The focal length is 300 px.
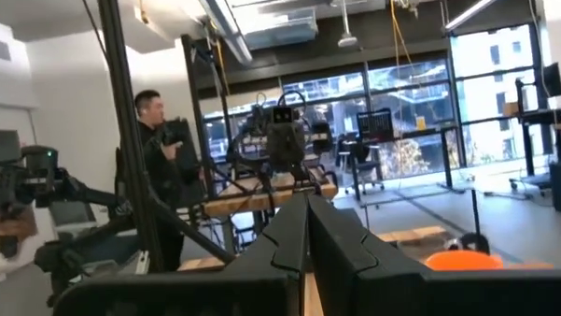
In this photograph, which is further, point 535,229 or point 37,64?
point 37,64

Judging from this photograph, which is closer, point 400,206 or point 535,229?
point 535,229

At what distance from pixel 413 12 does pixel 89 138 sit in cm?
491.6

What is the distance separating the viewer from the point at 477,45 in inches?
175.00

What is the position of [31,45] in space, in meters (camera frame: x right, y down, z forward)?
(-3.161, -1.427, 3.836)

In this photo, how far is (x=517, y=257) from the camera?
2.265 metres

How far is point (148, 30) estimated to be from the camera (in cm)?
371.7

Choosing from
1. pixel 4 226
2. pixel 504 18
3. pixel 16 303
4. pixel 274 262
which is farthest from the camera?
pixel 504 18

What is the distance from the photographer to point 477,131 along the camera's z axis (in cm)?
446.4

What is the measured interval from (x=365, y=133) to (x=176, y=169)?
3.096 m

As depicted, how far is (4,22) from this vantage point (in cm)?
357.5

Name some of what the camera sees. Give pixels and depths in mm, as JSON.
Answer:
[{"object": "person", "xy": [159, 165], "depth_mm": 1973}]

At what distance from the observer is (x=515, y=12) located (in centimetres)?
432.2

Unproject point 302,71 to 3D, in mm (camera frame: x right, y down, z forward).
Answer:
(356, -1372, 4817)

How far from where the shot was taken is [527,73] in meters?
4.381

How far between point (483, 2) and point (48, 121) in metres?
5.556

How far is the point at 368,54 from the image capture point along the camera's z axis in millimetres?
4689

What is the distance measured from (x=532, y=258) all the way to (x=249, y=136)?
8.657 ft
